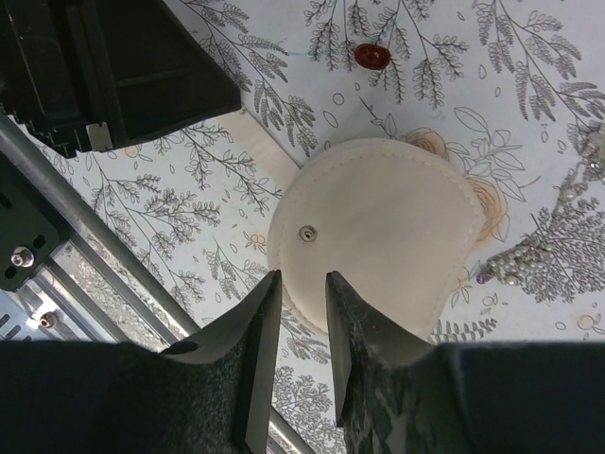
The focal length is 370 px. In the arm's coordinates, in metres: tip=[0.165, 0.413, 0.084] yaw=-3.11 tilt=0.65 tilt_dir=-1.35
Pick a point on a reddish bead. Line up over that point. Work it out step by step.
Reddish bead: at (371, 56)
Spot straight below the gripper: (310, 262)
Offset right in the image ~ 0.025 m
Offset up in the image ~ 0.096 m
Image right, in the arm's axes = (cos(yaw), sin(yaw)) = (cos(-3.11), sin(-3.11)) = (-1.000, -0.032)
Image up, in the arm's axes = (-sin(yaw), cos(yaw)) = (0.032, -1.000)
Move = offset right * image right + offset up * image up = 0.025 * (-1.000, -0.032) + 0.096 * (0.032, -1.000) = (-0.022, -0.097) m
Target = tip + move = (0.165, 0.413) + (-0.022, -0.097) = (0.143, 0.316) m
Distance to move = sqrt((-0.022)**2 + (-0.097)**2) = 0.099 m
Lined up to begin with (within 0.02 m)? 0.099 >= 0.02, so no
